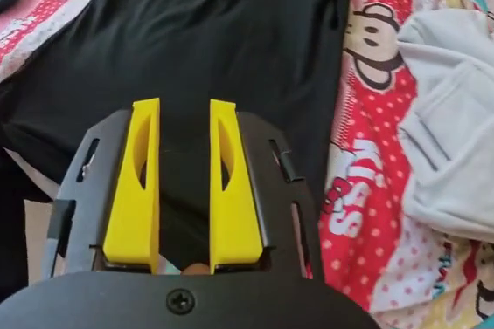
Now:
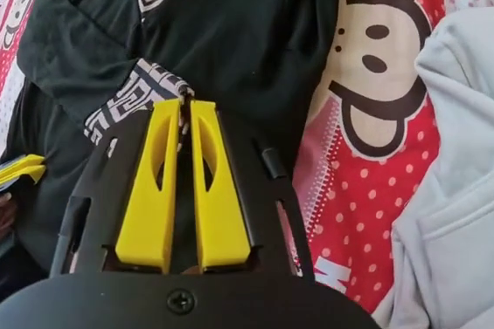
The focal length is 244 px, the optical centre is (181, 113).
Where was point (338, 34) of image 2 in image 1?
[348, 26]
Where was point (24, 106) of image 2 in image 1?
[83, 25]
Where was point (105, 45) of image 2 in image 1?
out of view
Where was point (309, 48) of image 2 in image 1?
[332, 25]
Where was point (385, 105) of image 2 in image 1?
[378, 62]
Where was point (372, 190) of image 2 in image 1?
[377, 107]
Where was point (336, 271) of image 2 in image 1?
[369, 146]
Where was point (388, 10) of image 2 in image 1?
[378, 21]
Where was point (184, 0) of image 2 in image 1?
out of view
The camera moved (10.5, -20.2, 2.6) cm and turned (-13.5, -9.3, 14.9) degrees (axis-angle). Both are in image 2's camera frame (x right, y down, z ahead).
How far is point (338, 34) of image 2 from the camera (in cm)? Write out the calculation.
In image 1: (348, 26)
Lens distortion: too large to triangulate
Depth ≈ 21.3 cm
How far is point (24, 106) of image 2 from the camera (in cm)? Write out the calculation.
In image 1: (83, 25)
Lens distortion: too large to triangulate
Depth ≈ 36.9 cm
